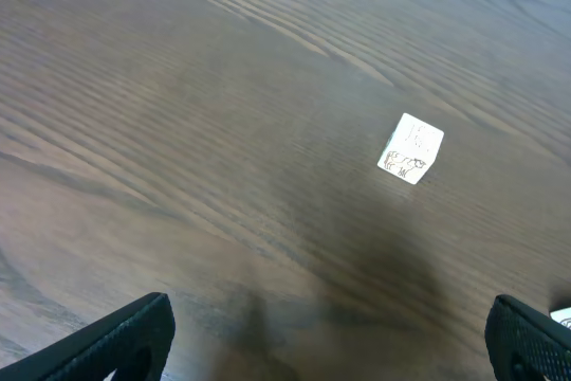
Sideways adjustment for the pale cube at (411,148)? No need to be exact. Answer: About 0.05m to the right, I think.
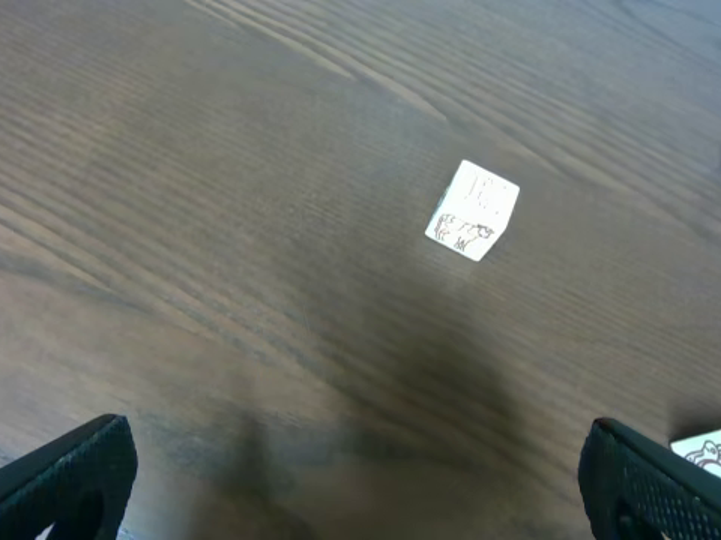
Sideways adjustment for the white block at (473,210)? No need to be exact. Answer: About 0.05m to the right, I think.
